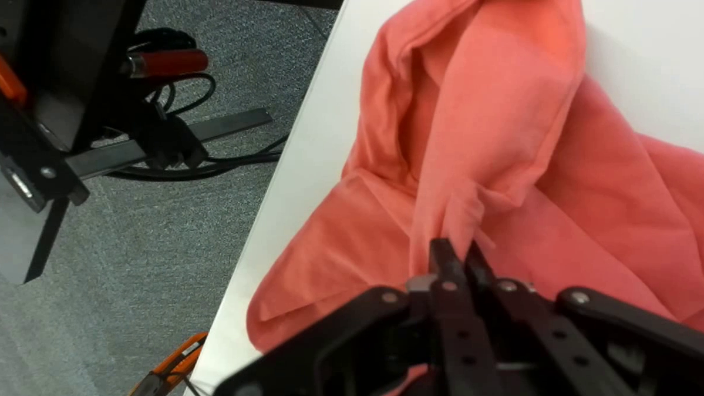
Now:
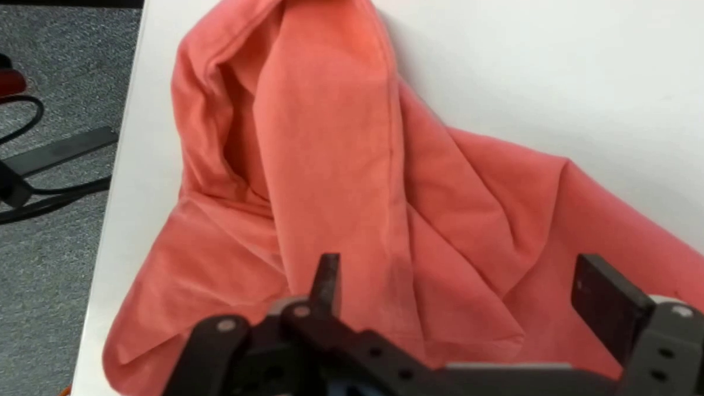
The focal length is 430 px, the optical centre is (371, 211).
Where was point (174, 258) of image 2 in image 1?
[328, 230]
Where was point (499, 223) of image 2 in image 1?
[686, 243]
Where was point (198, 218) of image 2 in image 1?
[360, 194]
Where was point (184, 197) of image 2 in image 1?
[352, 173]
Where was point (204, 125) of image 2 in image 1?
[387, 106]
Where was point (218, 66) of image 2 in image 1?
[412, 50]
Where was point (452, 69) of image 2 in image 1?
[658, 71]
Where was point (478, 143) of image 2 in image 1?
[675, 153]
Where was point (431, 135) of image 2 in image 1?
[621, 139]
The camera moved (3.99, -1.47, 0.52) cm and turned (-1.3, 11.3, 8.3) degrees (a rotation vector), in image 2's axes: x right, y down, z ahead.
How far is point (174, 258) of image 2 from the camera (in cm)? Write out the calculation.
In image 1: (328, 230)
Lens distortion: small
With the camera's turn undone = (328, 230) rotated by (1.3, -11.3, -8.3) degrees = (243, 233)
Parallax in x = 243 - 174 = 69 px
Pixels from centre = 243 - 371 = -128 px
Depth = (focal length · move right - pixels from centre · move ahead) / parallax = (430 · 3.99 - (-128) · 0.52) / 69 = (1715.7 - (-66.56)) / 69 = 1782.26 / 69 = 25.8 cm
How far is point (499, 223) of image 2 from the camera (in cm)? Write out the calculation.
In image 1: (686, 243)
Lens distortion: small
With the camera's turn undone = (686, 243) rotated by (1.3, -11.3, -8.3) degrees = (571, 195)
Parallax in x = 571 - 499 = 72 px
Pixels from centre = 571 - 371 = 200 px
Depth = (focal length · move right - pixels from centre · move ahead) / parallax = (430 · 3.99 - 200 · 0.52) / 72 = (1715.7 - 104) / 72 = 1611.7 / 72 = 22.4 cm
